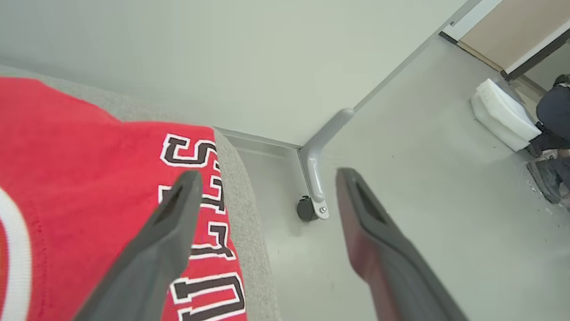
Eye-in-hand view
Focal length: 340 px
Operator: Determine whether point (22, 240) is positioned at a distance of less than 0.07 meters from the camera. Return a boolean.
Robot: false
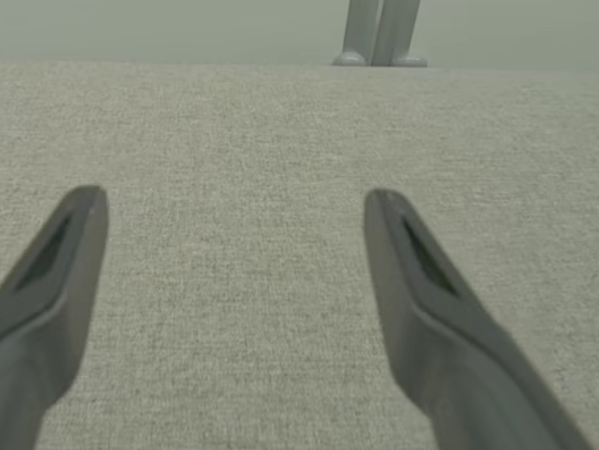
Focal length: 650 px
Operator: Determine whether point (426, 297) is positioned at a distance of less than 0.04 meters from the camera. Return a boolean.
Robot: false
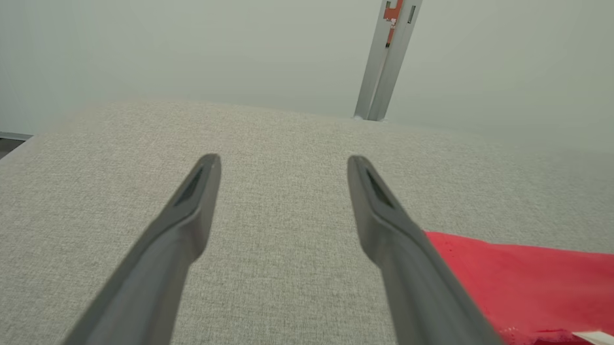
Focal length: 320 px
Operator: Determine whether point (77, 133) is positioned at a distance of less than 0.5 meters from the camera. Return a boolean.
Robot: true
